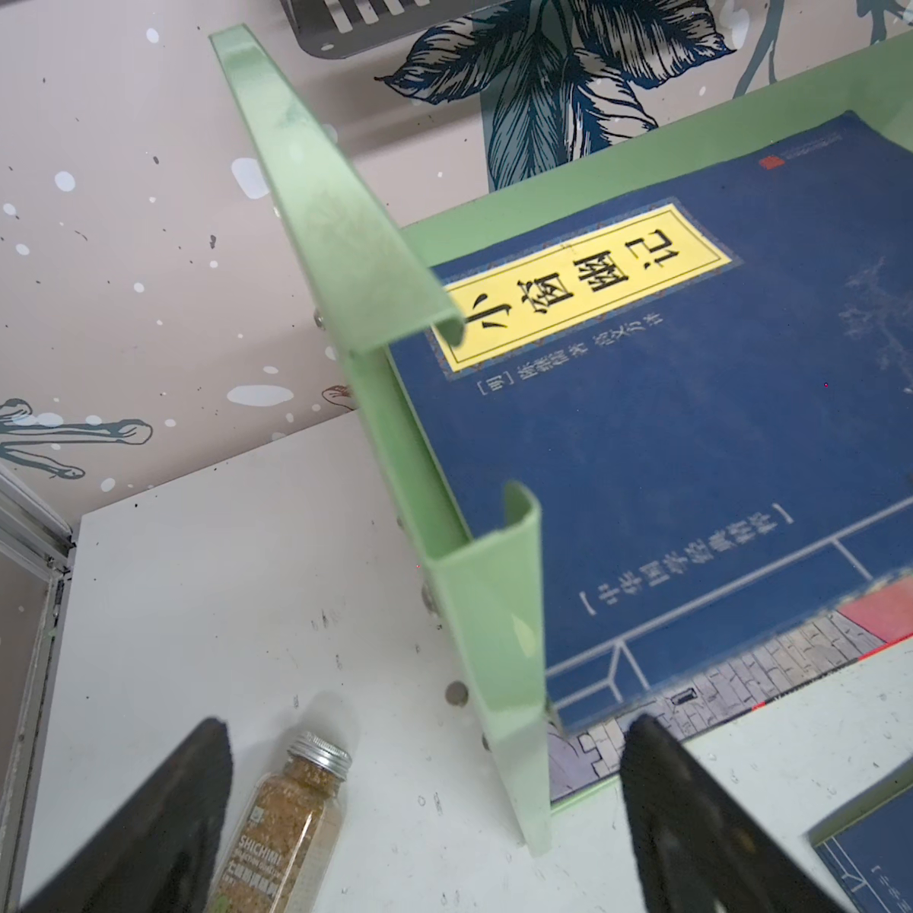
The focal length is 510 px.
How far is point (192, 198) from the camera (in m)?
0.416
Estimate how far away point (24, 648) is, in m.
0.508
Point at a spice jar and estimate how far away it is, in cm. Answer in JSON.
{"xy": [271, 873], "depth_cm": 28.4}
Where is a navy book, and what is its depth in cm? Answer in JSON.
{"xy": [788, 369], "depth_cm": 13.2}
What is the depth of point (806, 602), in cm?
10.0
